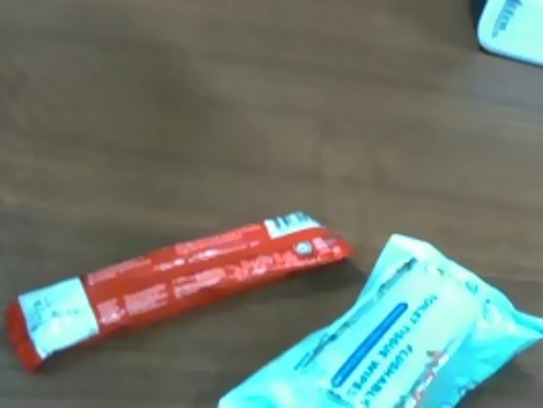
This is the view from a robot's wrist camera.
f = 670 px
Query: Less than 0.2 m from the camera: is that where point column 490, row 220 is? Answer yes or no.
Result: no
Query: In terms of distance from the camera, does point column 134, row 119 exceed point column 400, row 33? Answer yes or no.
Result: no
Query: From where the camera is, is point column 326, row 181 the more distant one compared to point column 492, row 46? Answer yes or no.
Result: no
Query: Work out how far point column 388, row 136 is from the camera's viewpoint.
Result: 0.400 m
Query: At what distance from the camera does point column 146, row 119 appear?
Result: 0.367 m
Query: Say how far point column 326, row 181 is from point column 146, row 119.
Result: 0.103 m
